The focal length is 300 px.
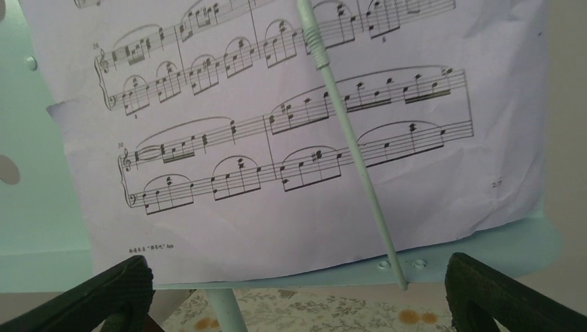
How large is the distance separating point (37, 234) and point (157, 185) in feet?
0.415

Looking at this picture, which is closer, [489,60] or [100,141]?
[489,60]

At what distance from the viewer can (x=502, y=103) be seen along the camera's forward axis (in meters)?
0.105

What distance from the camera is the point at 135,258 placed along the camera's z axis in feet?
0.293

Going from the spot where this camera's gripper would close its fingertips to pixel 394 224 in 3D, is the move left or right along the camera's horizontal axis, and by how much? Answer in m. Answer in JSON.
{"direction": "right", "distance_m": 0.037}

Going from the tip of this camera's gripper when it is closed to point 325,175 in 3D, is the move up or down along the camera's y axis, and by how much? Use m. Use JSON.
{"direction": "up", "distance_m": 0.031}

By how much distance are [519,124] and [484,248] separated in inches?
1.89

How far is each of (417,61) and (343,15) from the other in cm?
3.1

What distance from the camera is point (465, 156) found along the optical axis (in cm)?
11.0

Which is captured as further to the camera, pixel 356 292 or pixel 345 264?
pixel 356 292

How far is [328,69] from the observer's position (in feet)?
0.351

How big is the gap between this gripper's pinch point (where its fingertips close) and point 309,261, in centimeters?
2.6

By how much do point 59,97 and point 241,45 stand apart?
0.096 meters

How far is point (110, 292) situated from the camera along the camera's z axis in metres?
0.076

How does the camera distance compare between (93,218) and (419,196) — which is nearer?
(419,196)

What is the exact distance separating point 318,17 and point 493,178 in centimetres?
8.8

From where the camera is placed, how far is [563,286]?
0.503m

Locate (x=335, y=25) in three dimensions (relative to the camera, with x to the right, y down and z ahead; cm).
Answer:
(1.5, -5.2, 10.8)

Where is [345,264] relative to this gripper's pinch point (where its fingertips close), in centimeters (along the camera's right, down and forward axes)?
(1.9, 0.5, 2.5)

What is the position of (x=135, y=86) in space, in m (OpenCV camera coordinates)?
(-0.071, -0.036, 0.131)

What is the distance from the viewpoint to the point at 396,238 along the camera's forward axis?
0.118 meters

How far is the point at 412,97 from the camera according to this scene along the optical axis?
109 millimetres

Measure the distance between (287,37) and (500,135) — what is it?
8.7 cm

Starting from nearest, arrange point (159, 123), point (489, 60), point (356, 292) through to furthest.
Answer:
1. point (489, 60)
2. point (159, 123)
3. point (356, 292)

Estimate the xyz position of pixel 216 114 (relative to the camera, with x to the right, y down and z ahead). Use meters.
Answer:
(-0.032, -0.022, 0.121)

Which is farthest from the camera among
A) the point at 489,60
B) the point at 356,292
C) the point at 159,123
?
the point at 356,292

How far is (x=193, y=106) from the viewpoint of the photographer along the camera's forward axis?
4.87 inches
